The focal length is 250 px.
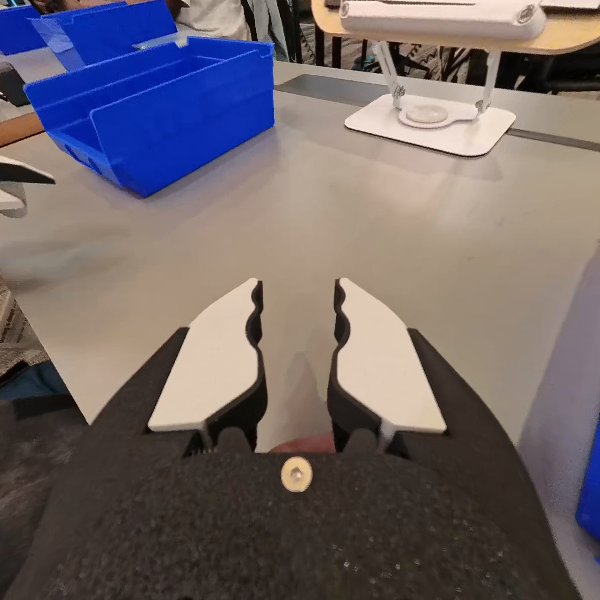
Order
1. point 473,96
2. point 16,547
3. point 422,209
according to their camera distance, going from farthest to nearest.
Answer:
point 473,96, point 422,209, point 16,547

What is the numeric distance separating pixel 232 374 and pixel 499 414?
178 millimetres

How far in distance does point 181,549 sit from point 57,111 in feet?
1.86

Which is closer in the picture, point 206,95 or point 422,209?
point 422,209

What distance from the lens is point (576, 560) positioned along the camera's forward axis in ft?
0.40

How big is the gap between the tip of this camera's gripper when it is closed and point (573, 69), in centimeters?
190.0

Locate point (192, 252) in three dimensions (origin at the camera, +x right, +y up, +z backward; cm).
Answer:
(-11.7, 5.2, -27.3)

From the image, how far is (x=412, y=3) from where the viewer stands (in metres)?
0.27

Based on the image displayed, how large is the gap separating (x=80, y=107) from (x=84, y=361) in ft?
1.38

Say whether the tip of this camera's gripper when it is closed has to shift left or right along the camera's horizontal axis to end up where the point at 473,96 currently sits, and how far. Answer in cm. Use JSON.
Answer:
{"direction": "right", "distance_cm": 31.1}

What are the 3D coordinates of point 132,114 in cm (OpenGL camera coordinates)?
(-18.6, 20.6, -28.0)

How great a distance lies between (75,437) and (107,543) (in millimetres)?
284

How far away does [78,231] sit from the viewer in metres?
0.31

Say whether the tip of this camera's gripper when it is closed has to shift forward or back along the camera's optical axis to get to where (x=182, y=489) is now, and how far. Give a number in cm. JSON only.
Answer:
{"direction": "back", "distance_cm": 9.6}

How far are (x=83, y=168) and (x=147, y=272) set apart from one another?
30.6cm

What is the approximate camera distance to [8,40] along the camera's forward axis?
37.73 inches

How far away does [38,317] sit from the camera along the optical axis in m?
0.24

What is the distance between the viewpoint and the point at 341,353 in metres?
0.08

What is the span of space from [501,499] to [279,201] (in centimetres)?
31.7

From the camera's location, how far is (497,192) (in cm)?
28.9

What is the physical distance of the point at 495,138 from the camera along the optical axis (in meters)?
0.35

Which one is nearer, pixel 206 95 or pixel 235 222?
pixel 235 222

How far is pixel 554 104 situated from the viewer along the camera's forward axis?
16.00 inches

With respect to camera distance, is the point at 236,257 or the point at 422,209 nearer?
the point at 236,257

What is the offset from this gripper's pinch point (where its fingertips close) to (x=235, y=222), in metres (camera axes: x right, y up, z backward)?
(-0.075, 0.082, -0.154)

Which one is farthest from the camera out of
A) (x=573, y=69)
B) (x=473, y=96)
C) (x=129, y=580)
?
(x=573, y=69)

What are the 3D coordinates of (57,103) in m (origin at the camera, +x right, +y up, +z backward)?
(-0.351, 0.285, -0.365)
